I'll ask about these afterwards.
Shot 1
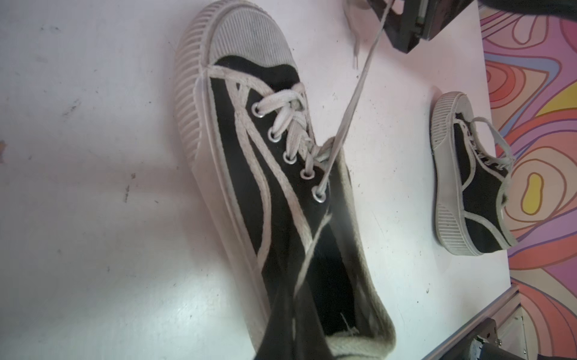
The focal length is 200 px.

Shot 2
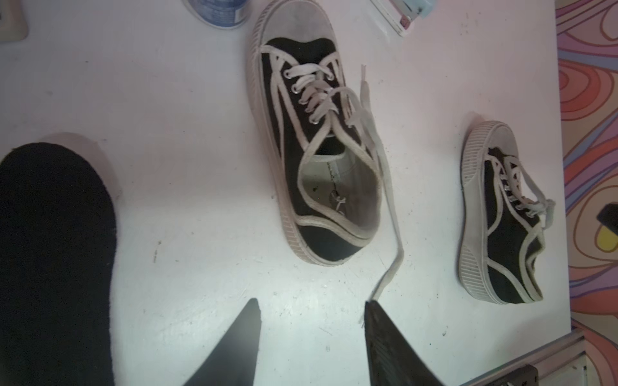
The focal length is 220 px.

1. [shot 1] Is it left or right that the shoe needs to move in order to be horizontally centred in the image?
left
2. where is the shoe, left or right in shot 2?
right
